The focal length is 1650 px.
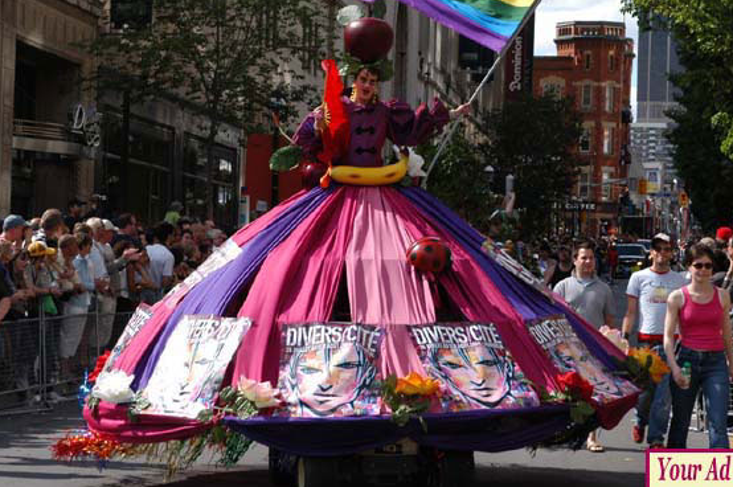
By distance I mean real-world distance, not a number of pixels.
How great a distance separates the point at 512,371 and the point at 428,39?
63776 mm

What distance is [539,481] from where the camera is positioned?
11670 mm

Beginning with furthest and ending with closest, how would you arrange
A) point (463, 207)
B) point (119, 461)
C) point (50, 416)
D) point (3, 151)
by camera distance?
point (463, 207) > point (3, 151) > point (50, 416) > point (119, 461)

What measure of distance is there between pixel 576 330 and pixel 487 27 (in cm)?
253

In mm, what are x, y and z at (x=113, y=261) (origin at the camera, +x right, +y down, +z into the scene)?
(-2956, 208, 19250)

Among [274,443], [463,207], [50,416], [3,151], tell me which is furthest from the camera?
[463,207]

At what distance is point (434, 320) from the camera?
10390 millimetres

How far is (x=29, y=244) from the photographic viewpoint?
16964 millimetres

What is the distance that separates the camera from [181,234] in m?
23.5

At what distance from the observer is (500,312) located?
34.8 ft

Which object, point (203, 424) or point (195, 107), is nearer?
point (203, 424)

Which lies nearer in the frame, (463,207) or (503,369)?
(503,369)

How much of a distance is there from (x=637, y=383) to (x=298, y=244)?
248 centimetres

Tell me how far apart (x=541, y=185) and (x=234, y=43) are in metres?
35.6

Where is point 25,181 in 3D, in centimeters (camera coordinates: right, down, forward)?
(-605, -109, 2928)

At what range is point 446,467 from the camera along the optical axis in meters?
10.2

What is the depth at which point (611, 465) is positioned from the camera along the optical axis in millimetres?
12705

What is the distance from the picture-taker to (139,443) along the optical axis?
34.0 feet

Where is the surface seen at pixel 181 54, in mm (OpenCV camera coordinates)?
(-3306, -3377, 29533)

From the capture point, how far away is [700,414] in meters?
16.0

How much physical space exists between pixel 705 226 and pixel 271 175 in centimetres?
2585

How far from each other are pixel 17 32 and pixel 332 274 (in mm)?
18415

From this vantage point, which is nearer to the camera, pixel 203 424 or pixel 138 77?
pixel 203 424
